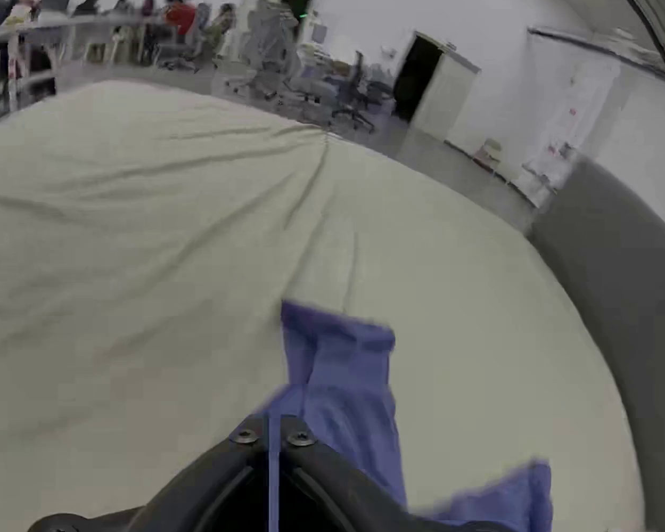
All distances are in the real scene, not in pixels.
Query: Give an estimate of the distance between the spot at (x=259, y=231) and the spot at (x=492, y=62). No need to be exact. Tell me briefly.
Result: Around 766 centimetres.
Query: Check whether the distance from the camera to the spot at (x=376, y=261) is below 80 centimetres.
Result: Yes
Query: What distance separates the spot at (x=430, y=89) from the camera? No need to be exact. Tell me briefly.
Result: Approximately 588 centimetres.
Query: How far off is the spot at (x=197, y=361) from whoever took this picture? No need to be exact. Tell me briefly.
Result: About 26 centimetres.
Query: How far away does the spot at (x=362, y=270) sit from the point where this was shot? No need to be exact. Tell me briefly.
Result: I'd estimate 49 centimetres.
